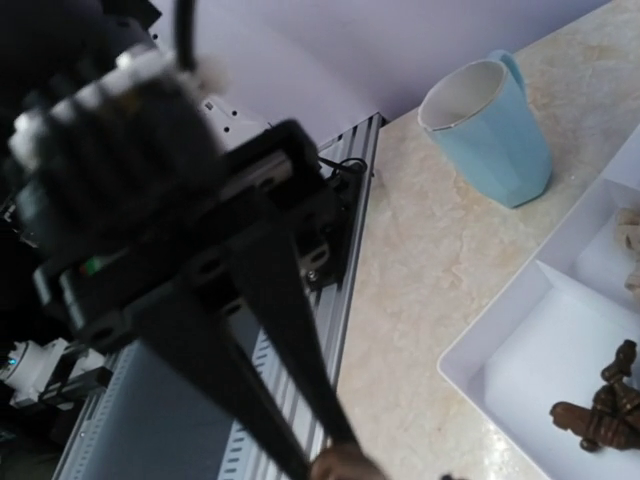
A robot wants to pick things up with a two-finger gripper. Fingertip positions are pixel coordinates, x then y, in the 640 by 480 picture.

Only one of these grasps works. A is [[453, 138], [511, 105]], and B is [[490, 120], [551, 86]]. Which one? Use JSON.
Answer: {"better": "B", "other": "too_narrow"}

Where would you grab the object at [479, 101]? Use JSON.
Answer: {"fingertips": [[434, 150], [524, 88]]}

